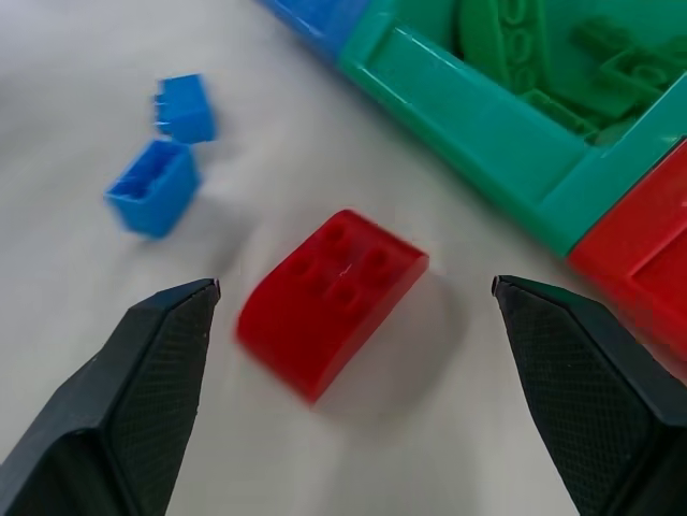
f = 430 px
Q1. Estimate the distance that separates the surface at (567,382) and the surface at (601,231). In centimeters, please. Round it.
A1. 6 centimeters

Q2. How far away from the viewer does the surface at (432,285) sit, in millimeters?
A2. 146 millimeters

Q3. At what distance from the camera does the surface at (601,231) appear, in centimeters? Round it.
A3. 12 centimeters

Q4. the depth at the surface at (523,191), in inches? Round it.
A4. 5 inches

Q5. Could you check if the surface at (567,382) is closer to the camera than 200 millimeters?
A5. Yes

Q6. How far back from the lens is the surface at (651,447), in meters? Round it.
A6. 0.06 meters

